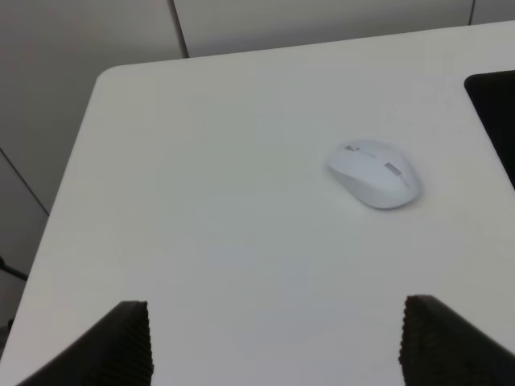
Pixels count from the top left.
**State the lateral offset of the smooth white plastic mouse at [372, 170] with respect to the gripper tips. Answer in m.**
Roughly 0.102 m to the right for the smooth white plastic mouse at [372, 170].

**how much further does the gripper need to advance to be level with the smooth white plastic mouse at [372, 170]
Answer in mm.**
I'd say 328 mm.

